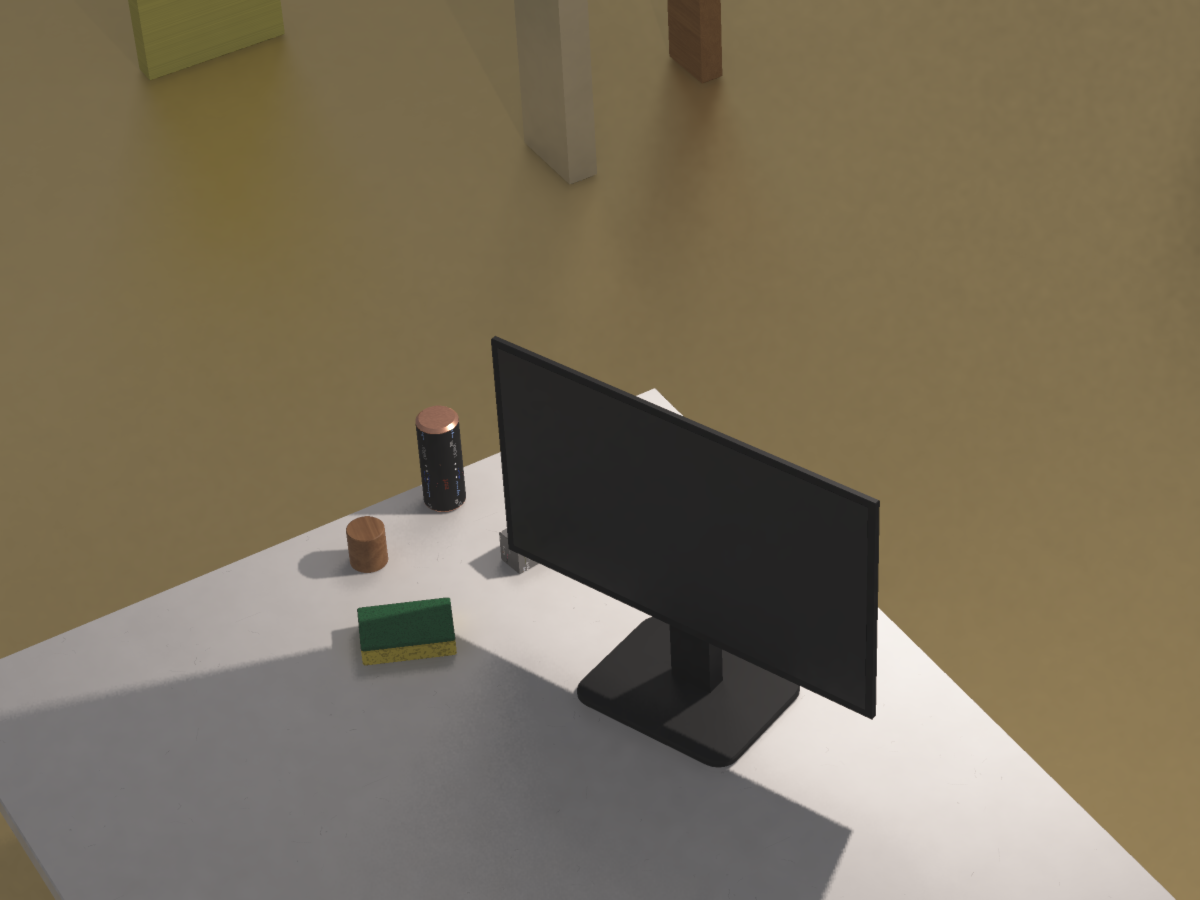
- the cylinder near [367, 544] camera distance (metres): 3.71
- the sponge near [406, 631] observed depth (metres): 3.61
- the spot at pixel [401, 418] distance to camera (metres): 5.27
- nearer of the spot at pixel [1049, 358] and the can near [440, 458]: can near [440, 458]
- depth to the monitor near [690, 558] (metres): 3.40
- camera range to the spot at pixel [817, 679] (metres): 3.38
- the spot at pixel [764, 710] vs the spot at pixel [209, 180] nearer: spot at pixel [764, 710]
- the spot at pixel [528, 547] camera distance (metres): 3.58
